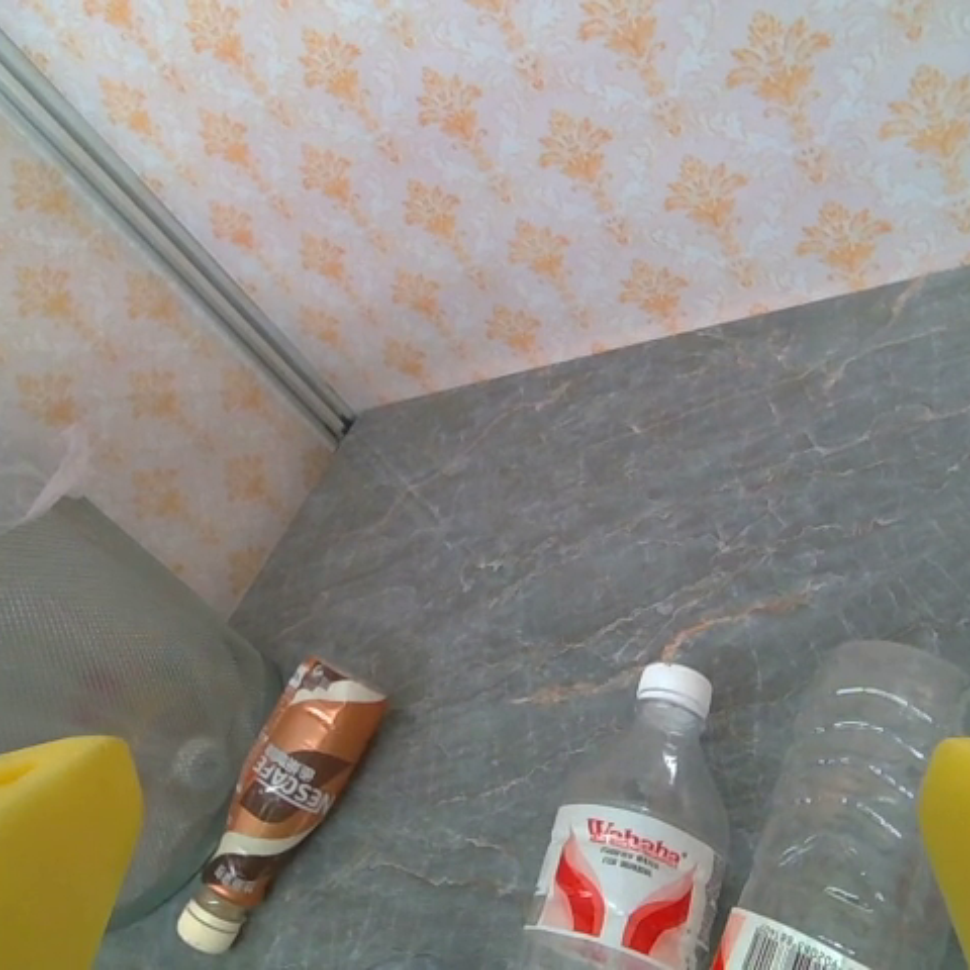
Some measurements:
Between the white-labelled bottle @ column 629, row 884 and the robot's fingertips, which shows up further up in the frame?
The robot's fingertips are further up in the frame.

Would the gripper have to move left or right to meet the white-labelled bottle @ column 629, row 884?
That's right.

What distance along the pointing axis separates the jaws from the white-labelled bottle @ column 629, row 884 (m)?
0.119 metres in the pointing direction.

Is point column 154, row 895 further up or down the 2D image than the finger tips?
Point column 154, row 895 is further down in the 2D image.

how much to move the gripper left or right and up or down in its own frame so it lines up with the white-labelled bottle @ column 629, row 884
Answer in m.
Move 0.036 metres right and 0.179 metres down.

